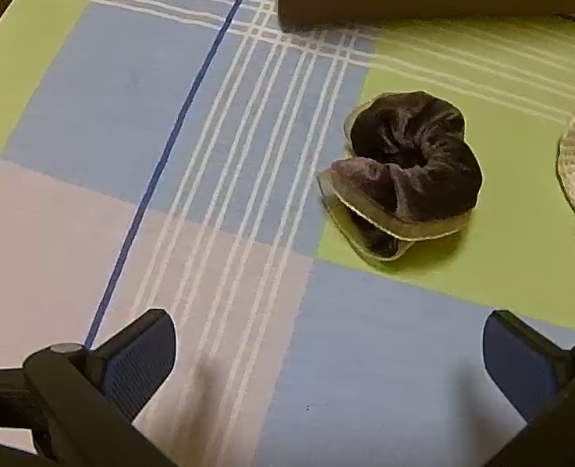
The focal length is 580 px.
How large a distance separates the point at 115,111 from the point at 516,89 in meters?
0.19

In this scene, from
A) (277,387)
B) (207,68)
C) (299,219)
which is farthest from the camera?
(207,68)

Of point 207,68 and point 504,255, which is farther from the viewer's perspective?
point 207,68

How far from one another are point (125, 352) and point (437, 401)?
5.24 inches

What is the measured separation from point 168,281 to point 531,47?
0.683 ft

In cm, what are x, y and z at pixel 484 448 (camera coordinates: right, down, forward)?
(7.2, 8.2, 19.9)

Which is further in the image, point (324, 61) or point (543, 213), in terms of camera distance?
point (324, 61)

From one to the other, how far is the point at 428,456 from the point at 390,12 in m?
0.20

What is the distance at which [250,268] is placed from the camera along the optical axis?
0.22 m

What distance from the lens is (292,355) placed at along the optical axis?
212 millimetres

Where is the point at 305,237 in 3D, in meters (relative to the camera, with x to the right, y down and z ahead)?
(0.007, 0.001, 0.228)

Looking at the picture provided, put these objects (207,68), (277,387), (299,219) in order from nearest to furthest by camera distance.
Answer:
(277,387)
(299,219)
(207,68)

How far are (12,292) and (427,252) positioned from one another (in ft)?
0.55

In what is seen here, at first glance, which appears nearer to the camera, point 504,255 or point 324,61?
point 504,255

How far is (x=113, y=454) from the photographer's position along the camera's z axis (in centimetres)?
7.0

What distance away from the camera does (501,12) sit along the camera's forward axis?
0.27 meters

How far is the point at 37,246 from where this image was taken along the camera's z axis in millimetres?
224

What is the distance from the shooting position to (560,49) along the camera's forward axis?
10.51 inches

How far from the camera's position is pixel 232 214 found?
23.1 centimetres

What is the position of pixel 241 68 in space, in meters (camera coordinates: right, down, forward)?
(-0.022, -0.075, 0.257)

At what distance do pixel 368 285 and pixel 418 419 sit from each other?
0.06 meters

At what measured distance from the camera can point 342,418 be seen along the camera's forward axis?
8.01 inches

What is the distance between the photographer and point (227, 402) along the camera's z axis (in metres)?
0.20
